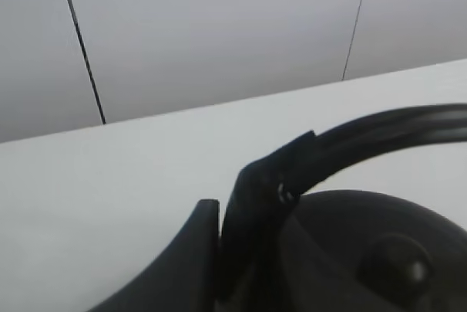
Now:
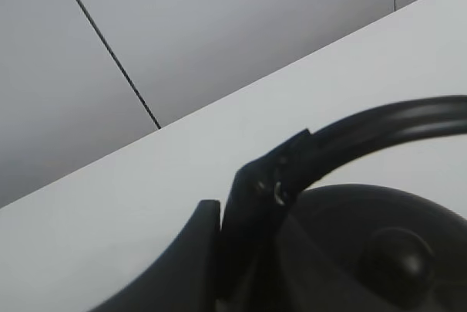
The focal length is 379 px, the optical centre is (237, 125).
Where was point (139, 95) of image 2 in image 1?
[94, 88]
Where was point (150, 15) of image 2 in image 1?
[130, 18]
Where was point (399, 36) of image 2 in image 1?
[340, 106]
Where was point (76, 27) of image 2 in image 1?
[55, 7]
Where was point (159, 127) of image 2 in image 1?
[103, 123]
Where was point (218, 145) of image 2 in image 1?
[159, 157]
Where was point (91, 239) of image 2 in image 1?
[5, 216]
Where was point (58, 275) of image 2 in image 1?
out of view
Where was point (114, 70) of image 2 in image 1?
[78, 57]
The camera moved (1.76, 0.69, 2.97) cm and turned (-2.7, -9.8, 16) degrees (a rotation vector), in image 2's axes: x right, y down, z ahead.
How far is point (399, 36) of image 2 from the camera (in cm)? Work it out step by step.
Same point in image 1: (340, 106)
Lens distortion: small
With the camera's turn undone = (340, 106) rotated by (2.7, 9.8, -16) degrees = (401, 47)
Disparity in y = 47 - 36 = 11 px
Pixels from centre = 47 - 125 = -78 px
Depth = (focal length * move down - pixels from centre * move ahead) / disparity = (379 * 0.69 - (-78) * 2.97) / 11 = (261.51 - (-231.66)) / 11 = 493.17 / 11 = 44.8 cm
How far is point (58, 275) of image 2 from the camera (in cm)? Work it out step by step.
Same point in image 1: out of view, so can't triangulate
Depth by eye: about 37.6 cm
